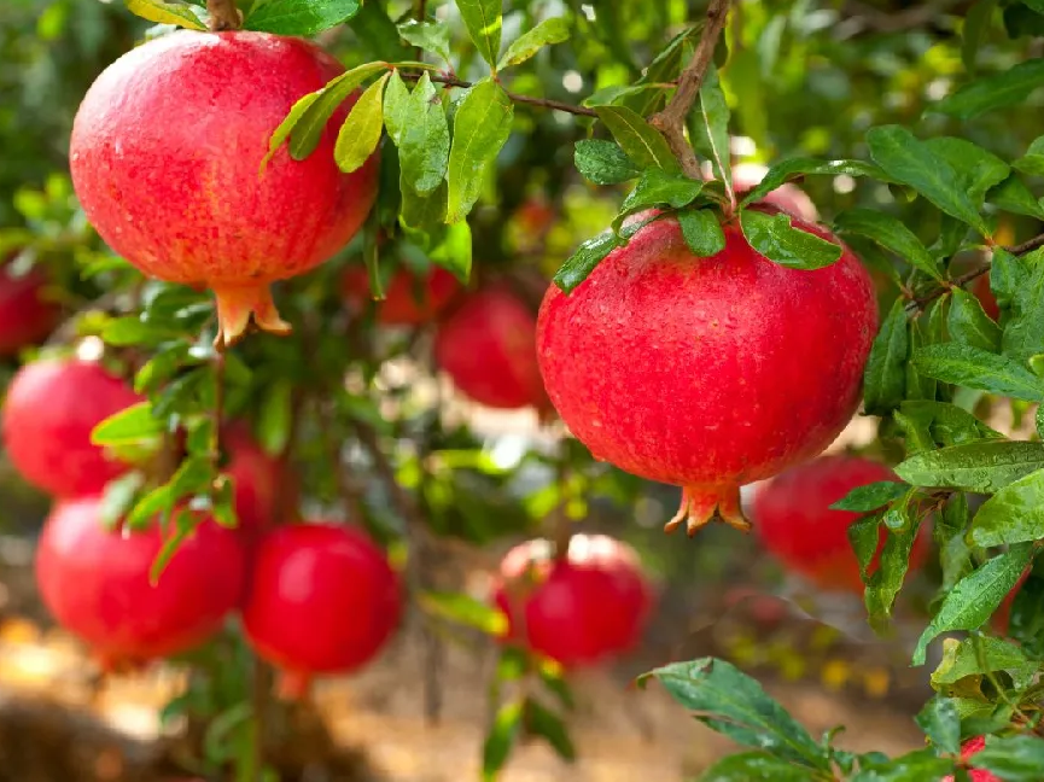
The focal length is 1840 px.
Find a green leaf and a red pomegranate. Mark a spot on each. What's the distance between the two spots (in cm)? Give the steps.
Green leaf: at (738, 708), depth ≈ 48.6 cm
Red pomegranate: at (706, 362), depth ≈ 50.3 cm
Difference across the image ≈ 9.2 cm
Depth difference = 50.3 - 48.6 = 1.7 cm
Straight-line distance = sqrt(difference across the image^2 + depth difference^2) = sqrt(9.2^2 + 1.7^2) = 9.4 cm
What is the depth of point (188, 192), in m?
0.530
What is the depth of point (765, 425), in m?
0.512
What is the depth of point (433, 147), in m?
0.515
